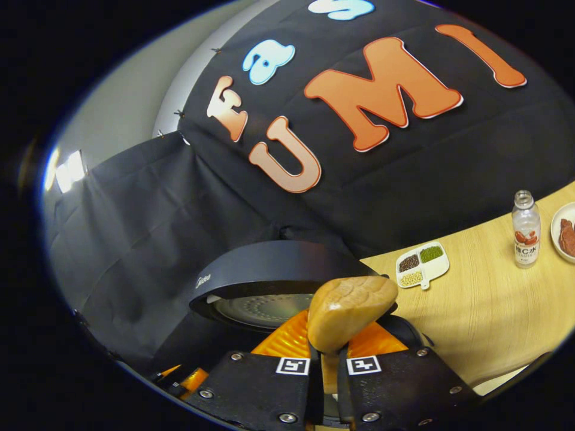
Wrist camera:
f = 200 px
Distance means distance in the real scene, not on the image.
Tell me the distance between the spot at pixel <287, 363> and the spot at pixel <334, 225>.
75.7 centimeters

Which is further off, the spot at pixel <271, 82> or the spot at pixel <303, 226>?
the spot at pixel <303, 226>

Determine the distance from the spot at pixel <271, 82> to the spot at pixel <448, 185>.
68.1 centimeters

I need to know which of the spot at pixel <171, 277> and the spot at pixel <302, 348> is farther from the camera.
the spot at pixel <171, 277>

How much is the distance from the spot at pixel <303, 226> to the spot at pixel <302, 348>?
82.8 centimeters

